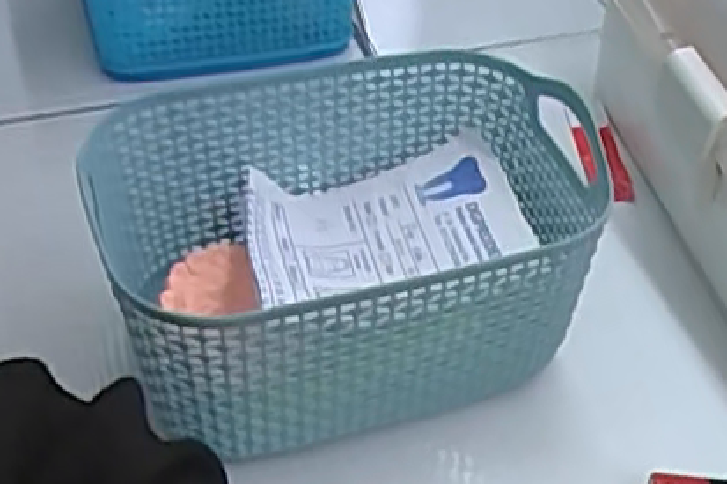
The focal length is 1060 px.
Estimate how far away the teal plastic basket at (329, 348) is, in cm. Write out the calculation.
Endpoints: (114, 299), (608, 177)
Physical size ~ 18.5 cm
Size in the image = sqrt((608 - 114)**2 + (299 - 177)**2) = 509 px
Depth = focal length * physical size / size in the image = 1060 * 18.5 / 509 = 38.5 cm
